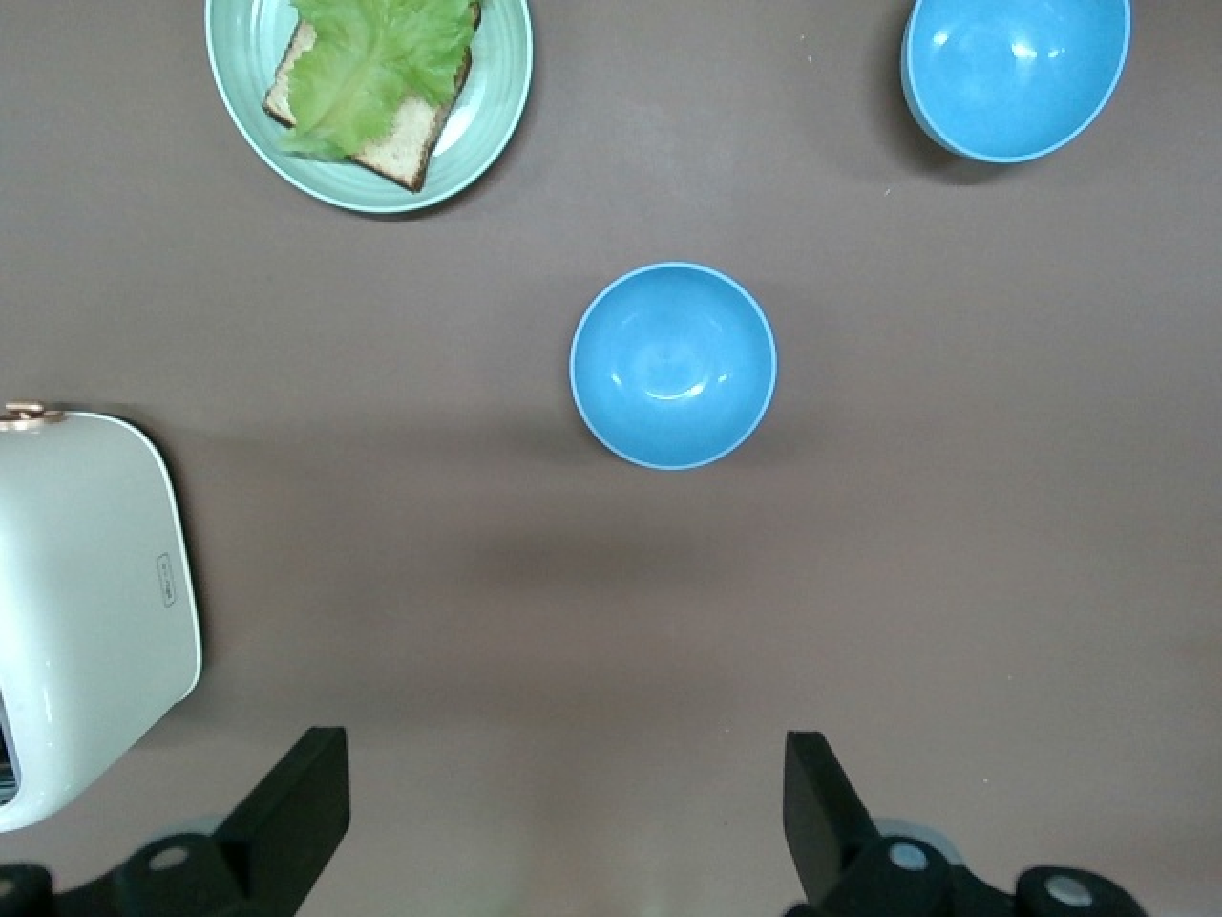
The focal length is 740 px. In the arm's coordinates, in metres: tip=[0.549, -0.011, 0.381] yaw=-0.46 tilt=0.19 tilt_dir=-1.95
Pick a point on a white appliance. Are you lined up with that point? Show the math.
White appliance: at (100, 625)
Where the gripper would land: (592, 422)
Offset right in the image ≈ -0.303 m
Offset up in the image ≈ -0.107 m
Image right, in the arm's axes = (cos(yaw), sin(yaw)) = (cos(-0.46), sin(-0.46)) = (0.896, -0.444)
Image up, in the arm's axes = (-sin(yaw), cos(yaw)) = (0.444, 0.896)
Move = offset right * image right + offset up * image up = -0.303 * (0.896, -0.444) + (-0.107) * (0.444, 0.896) = (-0.319, 0.039) m
Target = tip + move = (0.549, -0.011) + (-0.319, 0.039) = (0.230, 0.028) m
Distance to move = sqrt((-0.319)^2 + 0.039^2) = 0.321 m
Lined up (within 0.02 m)? 0.321 >= 0.02, so no
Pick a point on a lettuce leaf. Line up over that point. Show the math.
Lettuce leaf: at (379, 52)
Where the gripper would land: (592, 422)
Offset right in the image ≈ -0.125 m
Offset up in the image ≈ 0.227 m
Image right, in the arm's axes = (cos(yaw), sin(yaw)) = (cos(-0.46), sin(-0.46)) = (0.896, -0.444)
Image up, in the arm's axes = (-sin(yaw), cos(yaw)) = (0.444, 0.896)
Move = offset right * image right + offset up * image up = -0.125 * (0.896, -0.444) + 0.227 * (0.444, 0.896) = (-0.011, 0.259) m
Target = tip + move = (0.549, -0.011) + (-0.011, 0.259) = (0.538, 0.248) m
Distance to move = sqrt((-0.011)^2 + 0.259^2) = 0.259 m
Lined up before the move (within 0.02 m)? 0.259 >= 0.02, so no
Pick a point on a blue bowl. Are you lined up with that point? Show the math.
Blue bowl: at (673, 362)
Where the gripper would land: (592, 422)
Offset right in the image ≈ 0.056 m
Offset up in the image ≈ 0.033 m
Image right, in the arm's axes = (cos(yaw), sin(yaw)) = (cos(-0.46), sin(-0.46)) = (0.896, -0.444)
Image up, in the arm's axes = (-sin(yaw), cos(yaw)) = (0.444, 0.896)
Move = offset right * image right + offset up * image up = 0.056 * (0.896, -0.444) + 0.033 * (0.444, 0.896) = (0.065, 0.005) m
Target = tip + move = (0.549, -0.011) + (0.065, 0.005) = (0.614, -0.006) m
Distance to move = sqrt(0.065^2 + 0.005^2) = 0.065 m
Lined up (within 0.02 m)? 0.065 >= 0.02, so no
